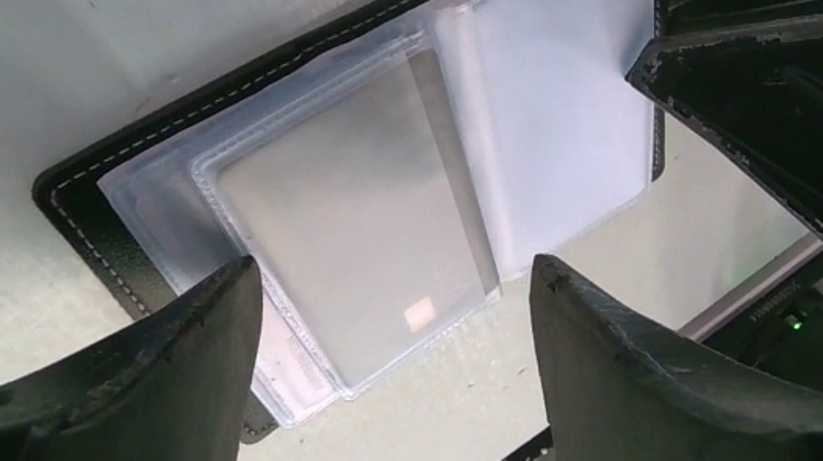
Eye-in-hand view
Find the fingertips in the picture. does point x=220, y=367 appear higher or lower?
lower

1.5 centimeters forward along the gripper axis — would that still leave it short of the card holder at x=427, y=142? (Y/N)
Y

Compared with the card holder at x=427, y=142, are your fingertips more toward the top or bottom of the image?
bottom

